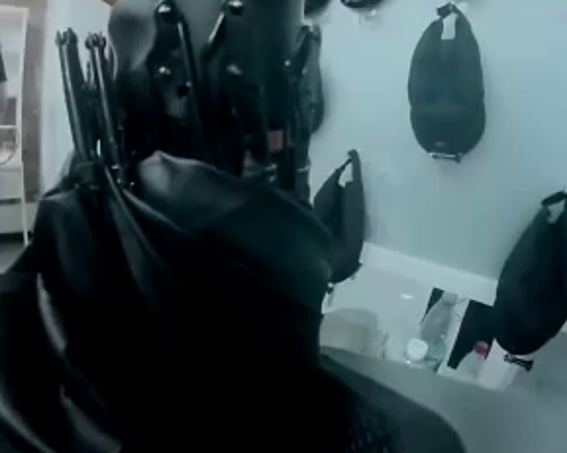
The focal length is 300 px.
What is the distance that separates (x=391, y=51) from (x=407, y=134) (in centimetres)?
17.6

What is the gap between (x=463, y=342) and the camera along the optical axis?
2.336 ft

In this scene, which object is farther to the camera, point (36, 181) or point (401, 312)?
point (36, 181)

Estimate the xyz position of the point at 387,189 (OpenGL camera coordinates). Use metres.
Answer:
(0.220, 0.075, -0.633)

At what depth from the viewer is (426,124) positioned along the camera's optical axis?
516 mm

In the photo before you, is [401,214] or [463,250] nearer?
[463,250]

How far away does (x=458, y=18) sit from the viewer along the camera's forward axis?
455mm

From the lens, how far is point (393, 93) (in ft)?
1.927

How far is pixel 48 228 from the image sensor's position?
6.1 centimetres

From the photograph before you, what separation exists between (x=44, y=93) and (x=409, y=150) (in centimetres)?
244.6

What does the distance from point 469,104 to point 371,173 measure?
9.48 inches

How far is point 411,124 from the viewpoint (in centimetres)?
57.8

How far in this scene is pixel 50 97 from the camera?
1459mm

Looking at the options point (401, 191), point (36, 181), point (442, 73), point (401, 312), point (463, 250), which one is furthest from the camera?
point (36, 181)

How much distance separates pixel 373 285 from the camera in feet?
2.937

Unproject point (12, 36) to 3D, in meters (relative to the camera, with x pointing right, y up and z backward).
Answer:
(-1.915, 1.412, -1.315)

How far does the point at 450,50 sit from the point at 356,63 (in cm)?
21.6
